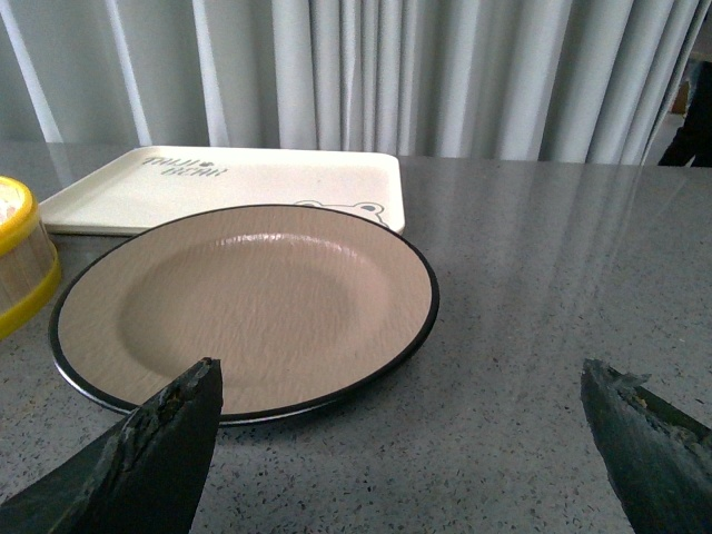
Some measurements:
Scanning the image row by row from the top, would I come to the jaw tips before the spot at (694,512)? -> Yes.
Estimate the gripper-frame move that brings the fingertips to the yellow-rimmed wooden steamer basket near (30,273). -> Left 24.5 cm; down 9.0 cm; forward 19.9 cm.
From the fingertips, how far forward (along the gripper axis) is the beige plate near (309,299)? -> 17.8 cm.
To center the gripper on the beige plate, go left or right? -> Left.
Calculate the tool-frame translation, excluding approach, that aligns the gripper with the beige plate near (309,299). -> Left 4.0 cm; down 9.9 cm.
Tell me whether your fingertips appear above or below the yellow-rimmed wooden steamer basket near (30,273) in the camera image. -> Below.
